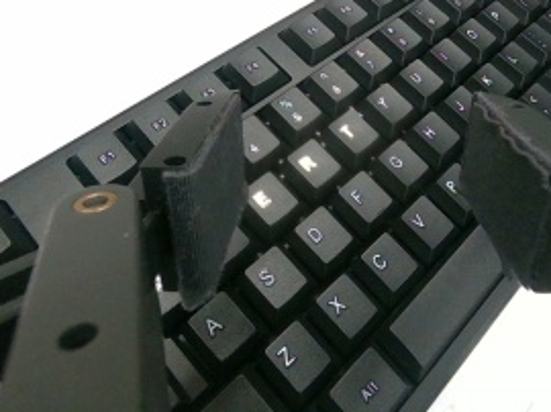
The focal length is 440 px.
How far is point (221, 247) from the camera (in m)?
0.094
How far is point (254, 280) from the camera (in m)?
0.122
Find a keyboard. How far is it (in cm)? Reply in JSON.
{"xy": [507, 9], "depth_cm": 19.3}
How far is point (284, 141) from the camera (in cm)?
14.8
